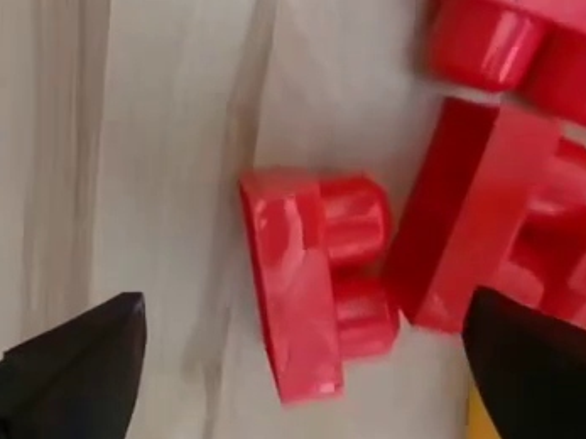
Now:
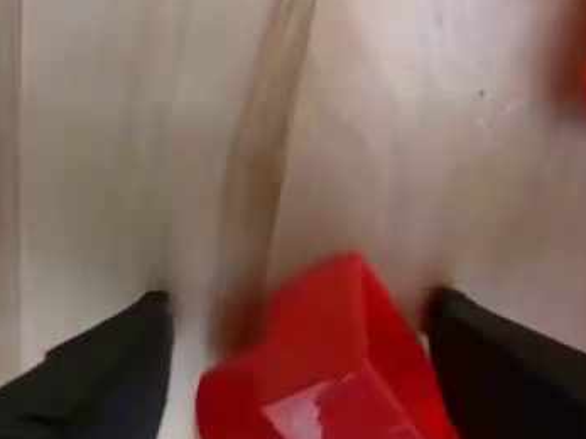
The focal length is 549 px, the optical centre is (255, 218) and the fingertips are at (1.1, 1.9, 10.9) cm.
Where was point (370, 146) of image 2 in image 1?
[308, 100]
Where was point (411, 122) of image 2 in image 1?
[332, 84]
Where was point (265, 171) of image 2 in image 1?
[249, 116]
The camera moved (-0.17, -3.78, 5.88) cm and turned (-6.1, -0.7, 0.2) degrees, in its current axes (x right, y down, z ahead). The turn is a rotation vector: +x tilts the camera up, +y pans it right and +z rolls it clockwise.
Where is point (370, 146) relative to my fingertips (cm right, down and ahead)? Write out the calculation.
Same point in image 1: (308, 100)
Lens distortion: small
Without the rotation = (308, 100) rotated by (6.1, 0.7, -0.2) degrees = (316, 37)
Parallax in y = 37 - 146 = -109 px
Pixels from centre = 37 - 218 = -181 px
Depth = (focal length * move down - pixels from centre * move ahead) / parallax = (549 * (-3.78) - (-181) * 5.88) / (-109) = (-2075.22 - (-1064.28)) / (-109) = -1010.94 / (-109) = 9.3 cm
Right of the camera = (x - centre x) * depth / focal length = (370 - 255) * 9.3 / 549 = 1.9 cm
Down from the camera = (y - centre y) * depth / focal length = (146 - 218) * 9.3 / 549 = -1.2 cm
Offset = (right, down, depth) - fingertips = (1.9, -1.2, 9.3) - (1.1, 1.9, 10.9) = (0.8, -3.1, -1.6) cm
Between the fingers? no
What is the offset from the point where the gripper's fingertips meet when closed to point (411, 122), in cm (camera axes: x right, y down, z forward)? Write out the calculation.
Same point in image 1: (332, 84)
Lens distortion: small
Without the rotation = (332, 84) rotated by (6.1, 0.7, -0.2) degrees = (341, 20)
Parallax in y = 20 - 122 = -102 px
Pixels from centre = 20 - 218 = -198 px
Depth = (focal length * move down - pixels from centre * move ahead) / parallax = (549 * (-3.78) - (-198) * 5.88) / (-102) = (-2075.22 - (-1164.24)) / (-102) = -910.98 / (-102) = 8.9 cm
Right of the camera = (x - centre x) * depth / focal length = (411 - 255) * 8.9 / 549 = 2.5 cm
Down from the camera = (y - centre y) * depth / focal length = (122 - 218) * 8.9 / 549 = -1.6 cm
Offset = (right, down, depth) - fingertips = (2.5, -1.6, 8.9) - (1.1, 1.9, 10.9) = (1.4, -3.5, -2.0) cm
Between the fingers? no
